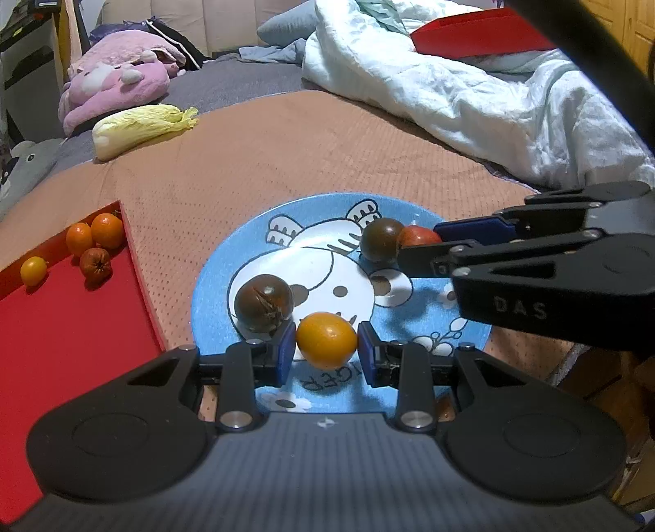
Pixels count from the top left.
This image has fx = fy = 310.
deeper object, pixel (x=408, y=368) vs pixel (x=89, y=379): Pixel (x=89, y=379).
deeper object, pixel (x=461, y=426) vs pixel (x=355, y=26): Pixel (x=355, y=26).
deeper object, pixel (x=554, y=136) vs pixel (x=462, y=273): Pixel (x=554, y=136).
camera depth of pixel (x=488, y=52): 15.1in.
